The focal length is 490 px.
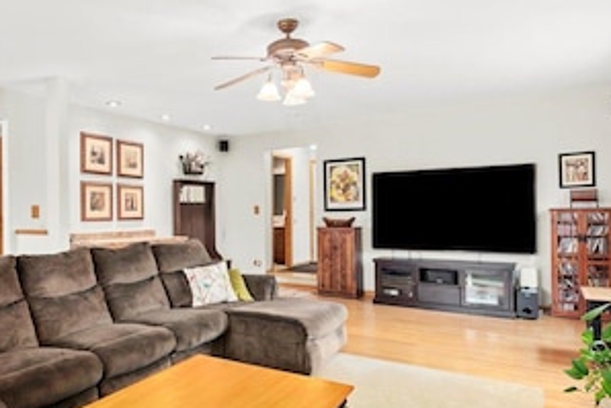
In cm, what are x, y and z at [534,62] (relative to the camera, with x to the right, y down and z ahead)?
(184, -119, 467)

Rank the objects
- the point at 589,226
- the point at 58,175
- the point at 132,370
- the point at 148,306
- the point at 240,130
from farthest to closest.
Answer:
the point at 240,130, the point at 589,226, the point at 58,175, the point at 148,306, the point at 132,370

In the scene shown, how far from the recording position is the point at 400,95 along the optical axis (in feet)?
18.4

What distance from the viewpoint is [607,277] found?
18.3ft

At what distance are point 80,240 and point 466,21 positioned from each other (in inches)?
164

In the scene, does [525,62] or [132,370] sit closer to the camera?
[132,370]

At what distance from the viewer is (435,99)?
5.92 m

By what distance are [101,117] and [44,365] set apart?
4028 millimetres

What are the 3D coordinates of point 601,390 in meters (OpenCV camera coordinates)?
(1.42, 0.94, 2.78)

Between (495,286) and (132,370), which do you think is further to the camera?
(495,286)

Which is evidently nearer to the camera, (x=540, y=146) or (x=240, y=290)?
(x=240, y=290)

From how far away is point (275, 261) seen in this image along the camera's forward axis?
9.09 meters

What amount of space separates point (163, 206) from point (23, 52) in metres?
3.34

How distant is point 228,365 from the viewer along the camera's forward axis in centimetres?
256

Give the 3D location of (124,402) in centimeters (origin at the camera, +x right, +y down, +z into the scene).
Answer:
(-79, 85, 196)

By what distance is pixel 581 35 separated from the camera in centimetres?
404

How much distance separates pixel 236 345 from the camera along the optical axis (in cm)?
356

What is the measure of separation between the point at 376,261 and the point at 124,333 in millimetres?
4040

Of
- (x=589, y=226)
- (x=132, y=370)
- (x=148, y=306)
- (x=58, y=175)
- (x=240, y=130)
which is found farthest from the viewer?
(x=240, y=130)

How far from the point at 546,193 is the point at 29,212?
563cm

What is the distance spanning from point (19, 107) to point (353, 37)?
3.38 meters

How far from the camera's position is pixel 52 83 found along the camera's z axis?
4.19 metres

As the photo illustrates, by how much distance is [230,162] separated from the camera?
25.6 ft
